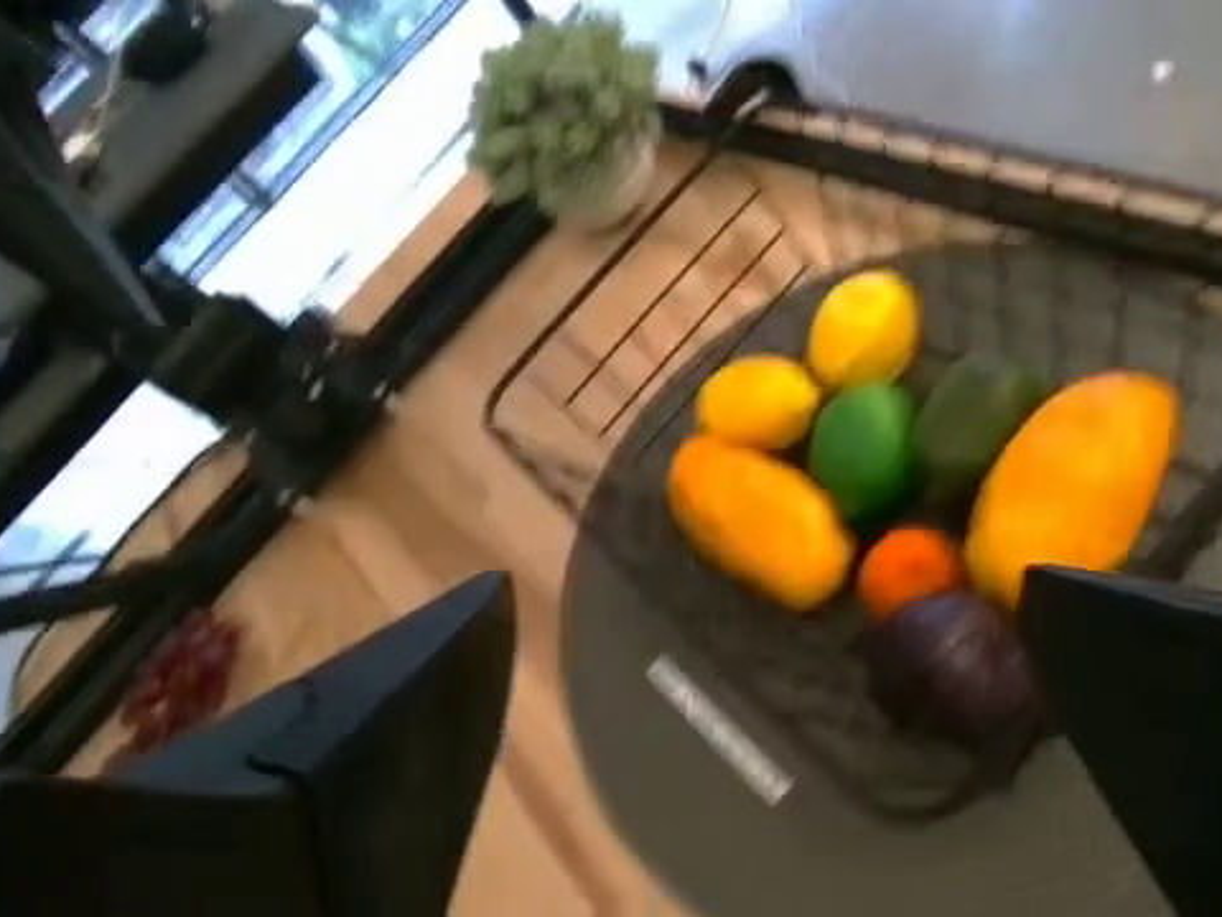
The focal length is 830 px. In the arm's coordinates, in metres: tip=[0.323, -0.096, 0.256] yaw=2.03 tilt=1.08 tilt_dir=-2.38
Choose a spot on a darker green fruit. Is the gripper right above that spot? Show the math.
Darker green fruit: at (864, 421)
Spot straight below the gripper: (1084, 897)
Gap right in the image ≈ -0.040 m
Gap up in the image ≈ 0.196 m
Image right, in the arm's axes = (cos(yaw), sin(yaw)) = (cos(2.03), sin(2.03)) = (-0.443, 0.896)
Image up, in the arm's axes = (-sin(yaw), cos(yaw)) = (-0.896, -0.443)
Move = gap right × image right + gap up × image up = -0.040 × (-0.443, 0.896) + 0.196 × (-0.896, -0.443) = (-0.158, -0.123) m
Goal = tip + move = (0.323, -0.096) + (-0.158, -0.123) = (0.165, -0.219) m
Length of the move = √((-0.158)² + (-0.123)²) = 0.200 m
Lined up (within 0.02 m)? 0.200 ≥ 0.02, so no
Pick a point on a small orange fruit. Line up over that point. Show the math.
Small orange fruit: at (915, 559)
Spot straight below the gripper: (1084, 897)
Gap right in the image ≈ -0.031 m
Gap up in the image ≈ 0.128 m
Image right, in the arm's axes = (cos(yaw), sin(yaw)) = (cos(2.03), sin(2.03)) = (-0.443, 0.896)
Image up, in the arm's axes = (-sin(yaw), cos(yaw)) = (-0.896, -0.443)
Move = gap right × image right + gap up × image up = -0.031 × (-0.443, 0.896) + 0.128 × (-0.896, -0.443) = (-0.101, -0.084) m
Goal = tip + move = (0.323, -0.096) + (-0.101, -0.084) = (0.222, -0.180) m
Length of the move = √((-0.101)² + (-0.084)²) = 0.131 m
Lined up before the move (within 0.02 m)? 0.131 ≥ 0.02, so no
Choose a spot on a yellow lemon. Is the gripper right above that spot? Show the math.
Yellow lemon: at (864, 329)
Spot straight below the gripper: (1084, 897)
Gap right in the image ≈ -0.032 m
Gap up in the image ≈ 0.250 m
Image right, in the arm's axes = (cos(yaw), sin(yaw)) = (cos(2.03), sin(2.03)) = (-0.443, 0.896)
Image up, in the arm's axes = (-sin(yaw), cos(yaw)) = (-0.896, -0.443)
Move = gap right × image right + gap up × image up = -0.032 × (-0.443, 0.896) + 0.250 × (-0.896, -0.443) = (-0.210, -0.139) m
Goal = tip + move = (0.323, -0.096) + (-0.210, -0.139) = (0.113, -0.235) m
Length of the move = √((-0.210)² + (-0.139)²) = 0.252 m
Lined up (within 0.02 m)? 0.252 ≥ 0.02, so no
